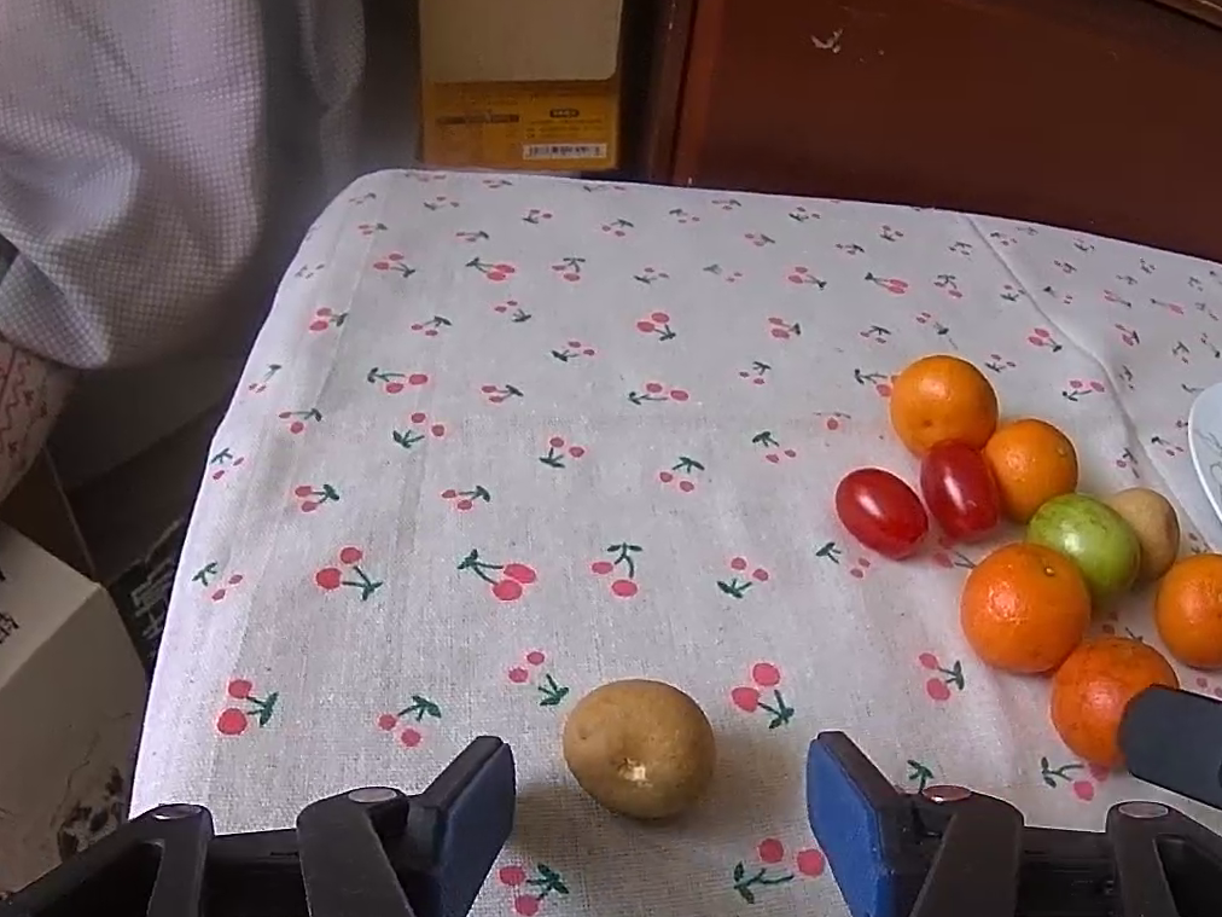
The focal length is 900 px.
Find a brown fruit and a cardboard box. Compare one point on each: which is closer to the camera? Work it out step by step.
Brown fruit: pixel (636, 740), depth ≈ 15.6 cm
Cardboard box: pixel (522, 10), depth ≈ 46.6 cm
Depths: 15.6 < 46.6
Closer to the camera: brown fruit
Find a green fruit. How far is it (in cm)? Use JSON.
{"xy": [1072, 522], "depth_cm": 21.7}
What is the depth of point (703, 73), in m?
0.39
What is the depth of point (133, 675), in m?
0.37
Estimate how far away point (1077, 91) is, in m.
0.39
